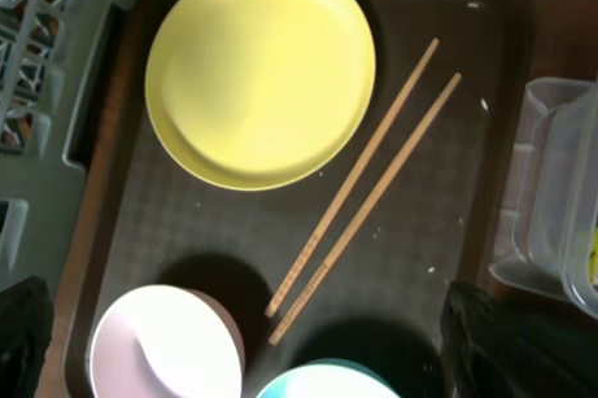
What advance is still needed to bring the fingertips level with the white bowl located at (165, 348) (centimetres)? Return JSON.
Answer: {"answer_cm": 17.8}
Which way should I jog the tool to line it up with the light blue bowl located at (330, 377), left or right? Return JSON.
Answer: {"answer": "right"}
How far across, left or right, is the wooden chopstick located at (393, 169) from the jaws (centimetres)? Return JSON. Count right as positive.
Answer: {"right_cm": 10.9}
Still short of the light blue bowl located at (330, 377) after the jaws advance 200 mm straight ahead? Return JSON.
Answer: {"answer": false}
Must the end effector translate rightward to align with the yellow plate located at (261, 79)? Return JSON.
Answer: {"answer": true}
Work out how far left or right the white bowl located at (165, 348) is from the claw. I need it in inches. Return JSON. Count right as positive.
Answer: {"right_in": -2.5}
